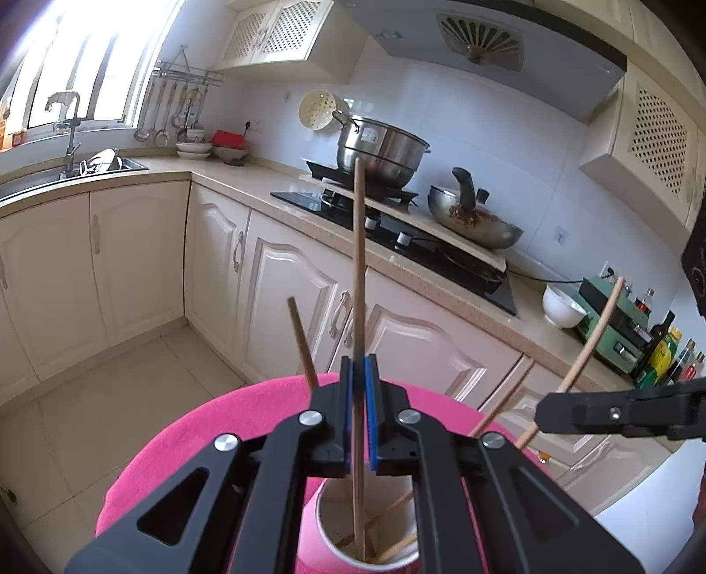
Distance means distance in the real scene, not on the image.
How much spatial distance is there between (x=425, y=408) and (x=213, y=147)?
153.9 cm

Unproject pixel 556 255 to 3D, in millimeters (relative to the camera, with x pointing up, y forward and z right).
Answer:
(129, 831, 786)

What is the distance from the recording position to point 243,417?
25.1 cm

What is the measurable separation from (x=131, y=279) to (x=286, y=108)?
3.774 feet

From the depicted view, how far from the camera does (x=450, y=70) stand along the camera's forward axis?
814 mm

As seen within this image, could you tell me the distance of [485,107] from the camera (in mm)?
805

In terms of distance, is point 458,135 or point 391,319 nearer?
point 391,319

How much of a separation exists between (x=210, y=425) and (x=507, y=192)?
1.10m

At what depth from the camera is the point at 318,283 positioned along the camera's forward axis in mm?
693

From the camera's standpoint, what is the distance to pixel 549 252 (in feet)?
2.77

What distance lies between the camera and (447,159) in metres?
0.95

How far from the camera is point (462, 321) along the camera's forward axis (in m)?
0.53

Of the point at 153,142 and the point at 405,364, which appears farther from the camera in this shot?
the point at 153,142

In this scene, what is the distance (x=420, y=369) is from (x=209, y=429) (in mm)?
505

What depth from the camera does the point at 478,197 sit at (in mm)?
712

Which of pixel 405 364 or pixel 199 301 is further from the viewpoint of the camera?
pixel 199 301

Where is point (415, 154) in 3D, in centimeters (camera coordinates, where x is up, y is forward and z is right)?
(41.2, 75.8, 19.3)

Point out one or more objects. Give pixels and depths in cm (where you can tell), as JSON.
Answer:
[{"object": "white paper cup", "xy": [349, 537]}, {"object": "bright pink cloth", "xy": [199, 442]}, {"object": "steel stockpot", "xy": [380, 148], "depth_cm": 71.5}]
